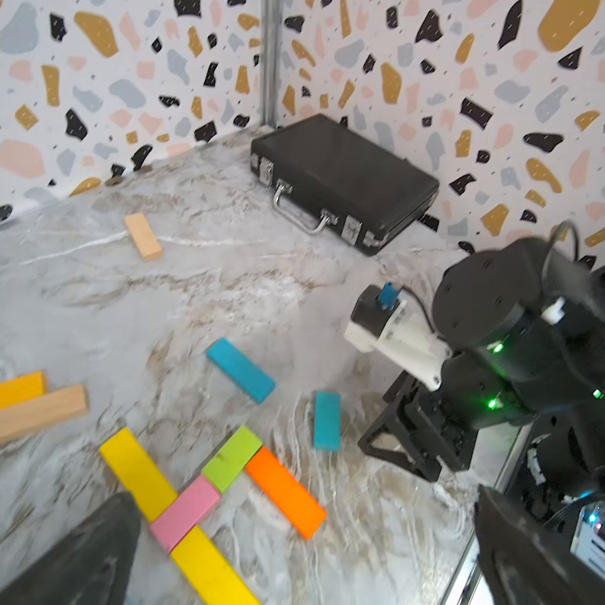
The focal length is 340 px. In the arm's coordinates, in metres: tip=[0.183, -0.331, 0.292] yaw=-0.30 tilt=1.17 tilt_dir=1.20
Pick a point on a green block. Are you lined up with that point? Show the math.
Green block: pixel (245, 444)
Spot straight below the gripper: (257, 582)
Offset right in the image ≈ -0.022 m
Offset up in the image ≈ 0.109 m
Image right, in the arm's axes = (cos(yaw), sin(yaw)) = (cos(-0.30), sin(-0.30)) = (0.955, -0.296)
Image up, in the arm's axes = (-sin(yaw), cos(yaw)) = (0.296, 0.955)
Move = offset right * image right + offset up * image up = -0.022 * (0.955, -0.296) + 0.109 * (0.296, 0.955) = (0.011, 0.111) m
Goal = tip + move = (0.183, -0.331) + (0.011, 0.111) = (0.194, -0.220) m
Length of the move = sqrt(0.011^2 + 0.111^2) = 0.112 m
Lined up (within 0.02 m)? 0.112 >= 0.02, so no
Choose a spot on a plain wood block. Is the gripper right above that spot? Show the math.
Plain wood block: pixel (60, 406)
Spot straight below the gripper: (257, 582)
Offset right in the image ≈ -0.218 m
Offset up in the image ≈ 0.137 m
Image right, in the arm's axes = (cos(yaw), sin(yaw)) = (cos(-0.30), sin(-0.30)) = (0.955, -0.296)
Image up, in the arm's axes = (-sin(yaw), cos(yaw)) = (0.296, 0.955)
Move = offset right * image right + offset up * image up = -0.218 * (0.955, -0.296) + 0.137 * (0.296, 0.955) = (-0.168, 0.195) m
Goal = tip + move = (0.183, -0.331) + (-0.168, 0.195) = (0.015, -0.136) m
Length of the move = sqrt((-0.168)^2 + 0.195^2) = 0.257 m
Lined up (within 0.02 m)? 0.257 >= 0.02, so no
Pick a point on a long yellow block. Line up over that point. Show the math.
Long yellow block: pixel (3, 396)
Spot straight below the gripper: (257, 582)
Offset right in the image ≈ -0.277 m
Offset up in the image ≈ 0.145 m
Image right, in the arm's axes = (cos(yaw), sin(yaw)) = (cos(-0.30), sin(-0.30)) = (0.955, -0.296)
Image up, in the arm's axes = (-sin(yaw), cos(yaw)) = (0.296, 0.955)
Move = offset right * image right + offset up * image up = -0.277 * (0.955, -0.296) + 0.145 * (0.296, 0.955) = (-0.222, 0.220) m
Goal = tip + move = (0.183, -0.331) + (-0.222, 0.220) = (-0.039, -0.111) m
Length of the move = sqrt((-0.222)^2 + 0.220^2) = 0.313 m
Lined up already (within 0.02 m)? 0.313 >= 0.02, so no
